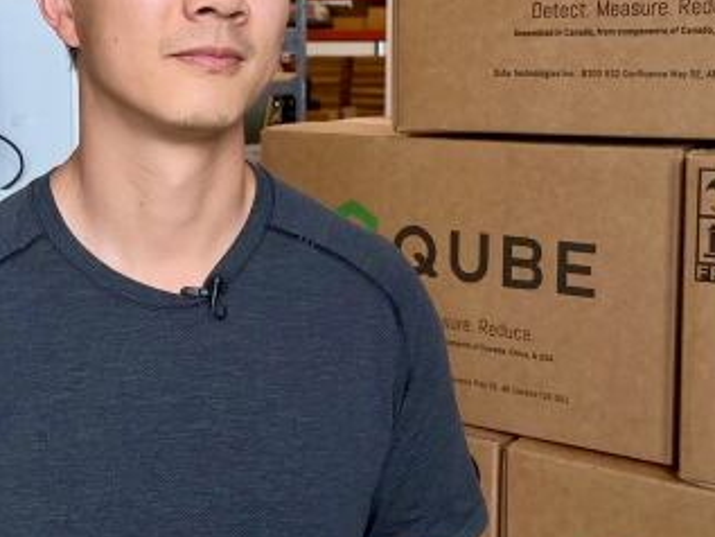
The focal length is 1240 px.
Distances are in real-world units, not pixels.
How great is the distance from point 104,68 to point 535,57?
71 cm

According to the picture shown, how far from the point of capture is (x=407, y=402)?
1065 millimetres

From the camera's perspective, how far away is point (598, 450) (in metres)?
1.52

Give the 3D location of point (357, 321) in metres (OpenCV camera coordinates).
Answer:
(0.00, 0.04, 1.01)

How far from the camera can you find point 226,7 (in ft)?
3.00

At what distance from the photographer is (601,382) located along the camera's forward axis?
150 cm

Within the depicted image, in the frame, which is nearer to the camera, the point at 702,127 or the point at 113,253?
the point at 113,253

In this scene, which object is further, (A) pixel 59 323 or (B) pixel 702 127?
(B) pixel 702 127

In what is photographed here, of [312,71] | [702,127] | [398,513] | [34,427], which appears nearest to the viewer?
[34,427]

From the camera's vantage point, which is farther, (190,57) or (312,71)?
(312,71)

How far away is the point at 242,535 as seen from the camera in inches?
37.0

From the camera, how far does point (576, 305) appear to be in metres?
1.50

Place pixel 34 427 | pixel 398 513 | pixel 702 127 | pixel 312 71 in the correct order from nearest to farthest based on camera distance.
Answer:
pixel 34 427
pixel 398 513
pixel 702 127
pixel 312 71

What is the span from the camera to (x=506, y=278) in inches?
60.9

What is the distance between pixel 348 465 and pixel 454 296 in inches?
24.8

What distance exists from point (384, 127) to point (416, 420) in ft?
2.59

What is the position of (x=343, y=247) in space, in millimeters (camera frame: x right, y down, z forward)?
(-11, -18, 1039)

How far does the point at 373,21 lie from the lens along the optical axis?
714 centimetres

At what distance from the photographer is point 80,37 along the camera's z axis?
3.16 feet

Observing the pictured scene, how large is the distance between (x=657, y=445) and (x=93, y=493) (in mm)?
788

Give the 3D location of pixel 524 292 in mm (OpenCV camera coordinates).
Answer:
(205, 29, 1534)

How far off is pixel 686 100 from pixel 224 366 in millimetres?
706

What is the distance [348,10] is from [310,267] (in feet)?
21.8
